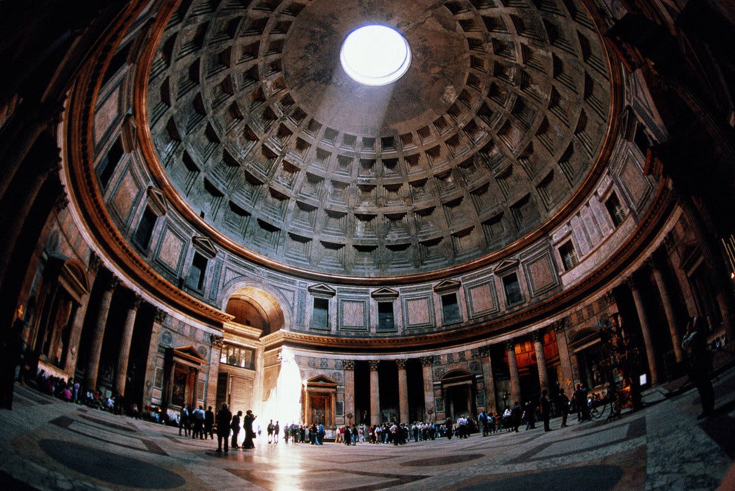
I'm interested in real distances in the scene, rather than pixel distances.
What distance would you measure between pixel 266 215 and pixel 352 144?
8075 mm

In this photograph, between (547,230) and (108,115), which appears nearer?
(108,115)

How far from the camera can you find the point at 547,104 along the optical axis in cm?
2419

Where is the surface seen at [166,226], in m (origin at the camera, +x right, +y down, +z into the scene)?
(-10.28, -0.99, 21.88)

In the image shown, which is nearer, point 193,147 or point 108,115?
point 108,115

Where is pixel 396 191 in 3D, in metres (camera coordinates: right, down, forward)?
(2.17, -3.99, 31.78)

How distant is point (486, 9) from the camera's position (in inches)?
904

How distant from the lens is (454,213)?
3062 cm

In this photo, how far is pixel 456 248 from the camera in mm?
30328

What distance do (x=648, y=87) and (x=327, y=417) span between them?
22783 millimetres

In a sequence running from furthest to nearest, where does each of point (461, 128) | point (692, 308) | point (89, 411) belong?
point (461, 128) > point (692, 308) > point (89, 411)

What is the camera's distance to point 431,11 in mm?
24688

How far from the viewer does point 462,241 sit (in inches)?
1191

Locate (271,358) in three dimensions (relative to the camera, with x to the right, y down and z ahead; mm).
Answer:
(-6023, 7101, 26828)

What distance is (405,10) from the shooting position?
81.6 feet

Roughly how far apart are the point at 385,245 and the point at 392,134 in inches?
315

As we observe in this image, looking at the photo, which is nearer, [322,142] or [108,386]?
[108,386]

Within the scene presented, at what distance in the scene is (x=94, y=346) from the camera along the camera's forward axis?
1664 cm

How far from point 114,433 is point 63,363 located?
7.42 metres

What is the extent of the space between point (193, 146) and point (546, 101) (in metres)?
20.2

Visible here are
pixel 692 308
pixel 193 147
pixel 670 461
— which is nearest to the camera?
pixel 670 461

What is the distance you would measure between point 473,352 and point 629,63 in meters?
18.1

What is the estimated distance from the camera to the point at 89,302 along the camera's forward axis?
18.0 meters
